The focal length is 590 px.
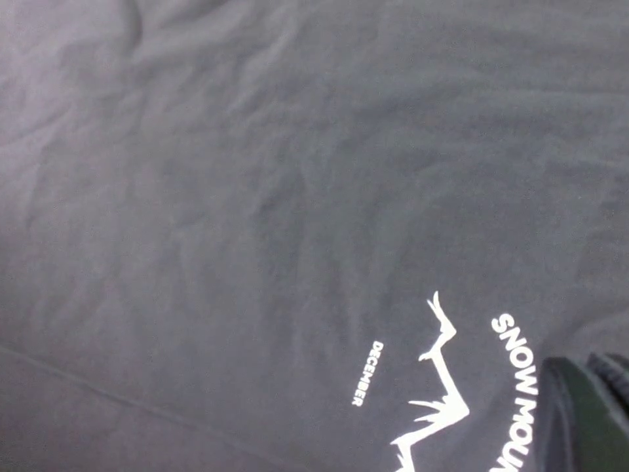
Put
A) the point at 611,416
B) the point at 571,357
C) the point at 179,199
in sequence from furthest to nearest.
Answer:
the point at 179,199, the point at 571,357, the point at 611,416

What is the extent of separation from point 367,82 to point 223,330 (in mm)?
147

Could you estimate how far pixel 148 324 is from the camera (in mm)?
294

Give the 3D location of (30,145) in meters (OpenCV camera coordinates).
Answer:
(-0.159, -0.051, 0.352)

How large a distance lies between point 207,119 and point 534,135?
172 mm

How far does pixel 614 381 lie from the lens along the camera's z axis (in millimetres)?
94

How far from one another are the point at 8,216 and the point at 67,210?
3.5 centimetres

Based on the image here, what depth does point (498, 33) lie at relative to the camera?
30.7 centimetres

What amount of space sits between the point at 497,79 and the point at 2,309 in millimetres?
277

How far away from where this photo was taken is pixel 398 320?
265mm

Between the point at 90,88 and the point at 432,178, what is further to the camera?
the point at 90,88

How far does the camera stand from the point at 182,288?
0.976ft

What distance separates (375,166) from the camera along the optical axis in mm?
296

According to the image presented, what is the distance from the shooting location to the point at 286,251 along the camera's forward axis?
29.1cm

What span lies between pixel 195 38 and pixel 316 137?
0.103 meters

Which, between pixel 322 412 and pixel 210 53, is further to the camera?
pixel 210 53

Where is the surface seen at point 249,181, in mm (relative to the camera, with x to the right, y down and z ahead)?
(-33, -28, 310)

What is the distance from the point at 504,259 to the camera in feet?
0.864

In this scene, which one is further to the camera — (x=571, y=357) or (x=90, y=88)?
(x=90, y=88)

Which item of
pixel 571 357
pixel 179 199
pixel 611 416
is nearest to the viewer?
pixel 611 416

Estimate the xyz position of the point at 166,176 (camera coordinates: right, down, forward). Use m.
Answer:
(-0.078, -0.032, 0.324)

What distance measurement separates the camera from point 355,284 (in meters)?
0.276

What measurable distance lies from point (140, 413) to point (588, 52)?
27.7 cm
